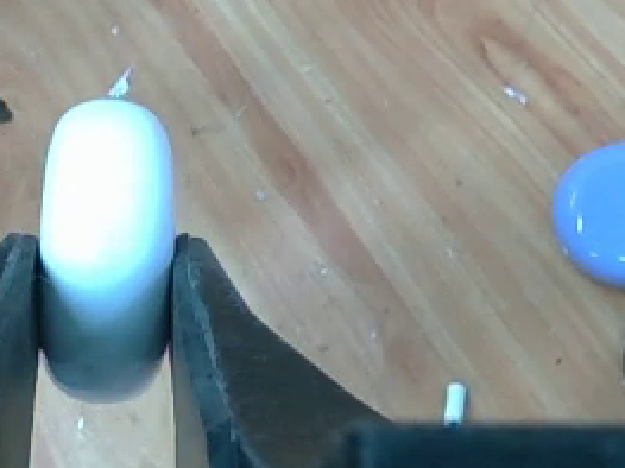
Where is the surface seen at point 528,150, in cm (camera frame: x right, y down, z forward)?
(7.8, -3.1, 35.6)

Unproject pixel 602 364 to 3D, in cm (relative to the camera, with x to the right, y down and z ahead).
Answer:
(9.4, 4.2, 33.2)

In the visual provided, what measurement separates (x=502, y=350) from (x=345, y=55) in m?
0.128

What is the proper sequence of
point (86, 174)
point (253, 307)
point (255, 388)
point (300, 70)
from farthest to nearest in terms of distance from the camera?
point (300, 70) → point (253, 307) → point (86, 174) → point (255, 388)

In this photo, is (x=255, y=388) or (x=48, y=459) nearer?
(x=255, y=388)

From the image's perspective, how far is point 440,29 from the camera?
375 mm

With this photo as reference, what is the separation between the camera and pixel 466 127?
14.26 inches

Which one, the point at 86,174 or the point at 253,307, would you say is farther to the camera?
the point at 253,307

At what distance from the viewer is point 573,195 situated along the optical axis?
1.086 feet

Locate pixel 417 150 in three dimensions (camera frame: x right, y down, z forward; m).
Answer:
(0.038, -0.032, 0.362)

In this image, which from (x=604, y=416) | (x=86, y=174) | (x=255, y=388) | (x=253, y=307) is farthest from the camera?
(x=253, y=307)

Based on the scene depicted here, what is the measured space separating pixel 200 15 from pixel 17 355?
0.301 metres

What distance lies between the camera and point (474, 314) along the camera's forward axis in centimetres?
34.2

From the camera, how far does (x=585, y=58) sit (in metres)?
0.363

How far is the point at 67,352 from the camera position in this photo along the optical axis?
0.434 ft

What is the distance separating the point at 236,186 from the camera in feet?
1.209

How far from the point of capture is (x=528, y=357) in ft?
1.102

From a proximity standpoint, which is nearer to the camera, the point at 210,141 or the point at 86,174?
the point at 86,174

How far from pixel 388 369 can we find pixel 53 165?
22.3cm

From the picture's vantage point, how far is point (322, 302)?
35.1 centimetres

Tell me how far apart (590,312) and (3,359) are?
270 millimetres

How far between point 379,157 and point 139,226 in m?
0.241

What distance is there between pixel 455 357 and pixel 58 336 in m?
0.225
